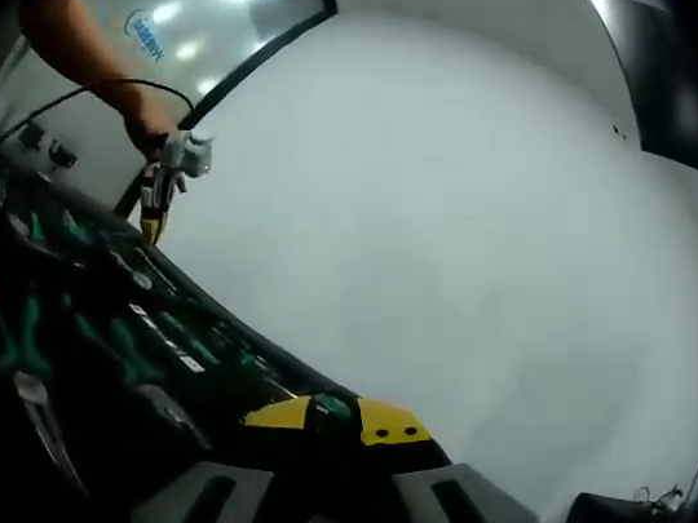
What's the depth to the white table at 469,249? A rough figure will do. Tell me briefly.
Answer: Somewhere near 670 millimetres.
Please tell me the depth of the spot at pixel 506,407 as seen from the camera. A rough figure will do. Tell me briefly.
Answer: Its depth is about 542 millimetres.
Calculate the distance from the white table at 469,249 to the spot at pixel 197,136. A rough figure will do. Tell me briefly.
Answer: Roughly 655 millimetres.
